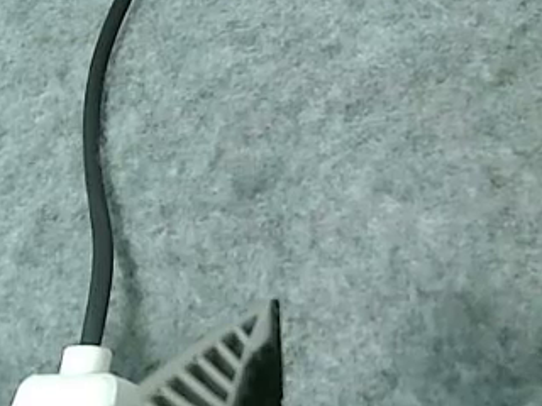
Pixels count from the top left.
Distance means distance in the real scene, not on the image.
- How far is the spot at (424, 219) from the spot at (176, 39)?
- around 11.1 cm
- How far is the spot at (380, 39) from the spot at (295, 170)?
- around 4.6 cm
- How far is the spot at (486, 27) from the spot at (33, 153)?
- around 14.9 cm
